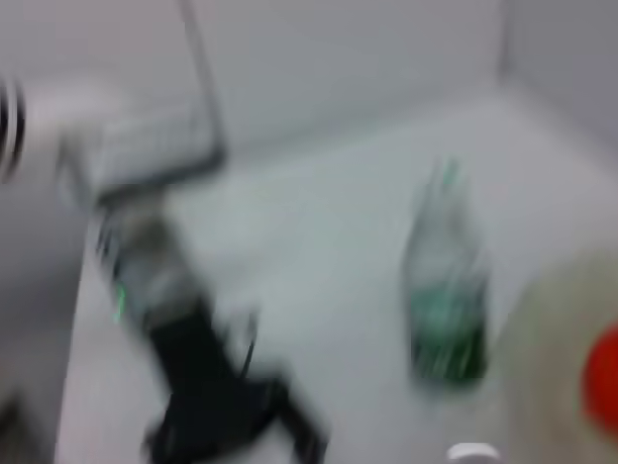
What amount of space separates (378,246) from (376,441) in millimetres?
224

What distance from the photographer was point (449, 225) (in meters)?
0.384

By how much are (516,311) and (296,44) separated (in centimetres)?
48.6

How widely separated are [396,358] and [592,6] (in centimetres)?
43.0

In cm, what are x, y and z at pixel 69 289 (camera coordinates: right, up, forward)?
(-34.1, -8.2, 88.3)

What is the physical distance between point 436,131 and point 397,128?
0.176 feet

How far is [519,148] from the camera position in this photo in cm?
70.3

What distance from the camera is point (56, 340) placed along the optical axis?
91.8 centimetres

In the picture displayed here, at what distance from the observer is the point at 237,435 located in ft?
1.175

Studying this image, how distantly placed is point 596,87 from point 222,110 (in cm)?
45.3

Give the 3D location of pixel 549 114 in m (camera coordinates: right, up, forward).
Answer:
(0.291, 0.142, 0.740)

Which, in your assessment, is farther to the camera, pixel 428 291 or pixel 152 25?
pixel 152 25

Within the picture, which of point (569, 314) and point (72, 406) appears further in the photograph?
point (72, 406)

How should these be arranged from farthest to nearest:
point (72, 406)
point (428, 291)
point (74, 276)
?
1. point (74, 276)
2. point (72, 406)
3. point (428, 291)

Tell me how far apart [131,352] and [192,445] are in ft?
0.808

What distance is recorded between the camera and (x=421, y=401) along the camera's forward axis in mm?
469

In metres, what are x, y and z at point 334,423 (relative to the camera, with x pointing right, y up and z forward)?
(0.020, -0.147, 0.471)

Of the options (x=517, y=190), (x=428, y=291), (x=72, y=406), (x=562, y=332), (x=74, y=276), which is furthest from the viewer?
(x=74, y=276)

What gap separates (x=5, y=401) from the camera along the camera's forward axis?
1572 mm

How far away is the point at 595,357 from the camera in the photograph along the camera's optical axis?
417 millimetres

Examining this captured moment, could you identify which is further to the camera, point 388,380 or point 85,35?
point 85,35

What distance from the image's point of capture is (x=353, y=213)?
676 millimetres

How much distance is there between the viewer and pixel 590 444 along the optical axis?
409 millimetres
